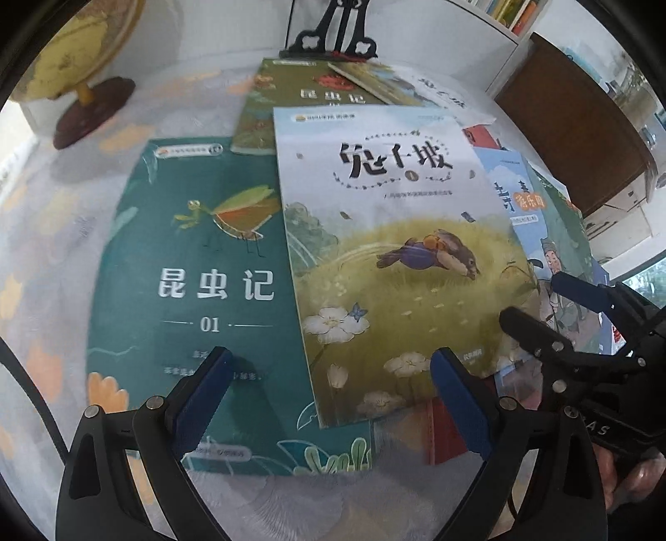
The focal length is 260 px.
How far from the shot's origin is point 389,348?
4.99 inches

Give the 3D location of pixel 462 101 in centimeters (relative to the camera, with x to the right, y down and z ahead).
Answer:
(20.3, -27.0, 28.6)

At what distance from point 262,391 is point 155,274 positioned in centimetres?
8.7

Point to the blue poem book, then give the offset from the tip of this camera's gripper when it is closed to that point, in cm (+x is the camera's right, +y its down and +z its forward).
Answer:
(516, 199), offset (16.8, -10.5, 4.8)

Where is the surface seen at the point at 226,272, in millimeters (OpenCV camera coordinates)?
(-56, -3, 130)

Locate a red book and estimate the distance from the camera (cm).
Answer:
(441, 432), 12.3 cm

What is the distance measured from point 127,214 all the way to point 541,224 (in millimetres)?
335

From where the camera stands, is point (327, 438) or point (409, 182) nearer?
point (327, 438)

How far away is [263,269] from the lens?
0.14 metres

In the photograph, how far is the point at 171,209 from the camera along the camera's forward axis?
13.5cm

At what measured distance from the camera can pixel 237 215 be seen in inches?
5.62

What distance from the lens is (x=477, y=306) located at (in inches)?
5.36

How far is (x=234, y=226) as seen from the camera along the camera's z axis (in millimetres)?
140

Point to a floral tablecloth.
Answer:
(50,257)

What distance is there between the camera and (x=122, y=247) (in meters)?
0.12

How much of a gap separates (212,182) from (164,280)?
0.07m

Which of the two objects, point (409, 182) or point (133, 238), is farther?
point (409, 182)

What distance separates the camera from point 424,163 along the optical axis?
166 millimetres

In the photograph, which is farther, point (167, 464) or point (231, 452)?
point (231, 452)

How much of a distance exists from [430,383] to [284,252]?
0.11 metres

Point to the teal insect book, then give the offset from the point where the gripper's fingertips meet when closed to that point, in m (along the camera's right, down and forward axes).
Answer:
[187,291], offset (-0.076, -0.027, -0.009)

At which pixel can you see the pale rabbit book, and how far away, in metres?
[396, 250], 0.143 metres
